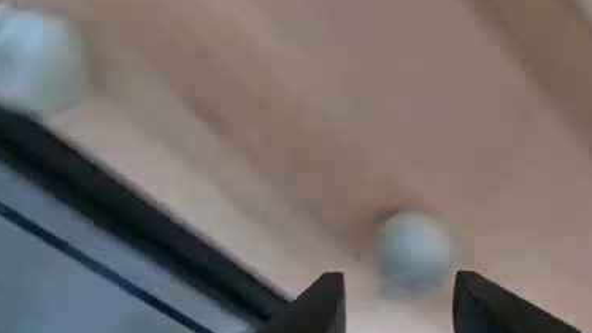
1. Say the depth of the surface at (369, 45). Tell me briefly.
Its depth is about 8.7 centimetres.
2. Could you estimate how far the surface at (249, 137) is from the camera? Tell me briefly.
Approximately 10.6 centimetres.
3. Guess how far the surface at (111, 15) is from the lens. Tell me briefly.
It's roughly 9.6 centimetres from the lens.
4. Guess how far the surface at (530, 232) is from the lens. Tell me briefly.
Estimated at 10.4 centimetres.
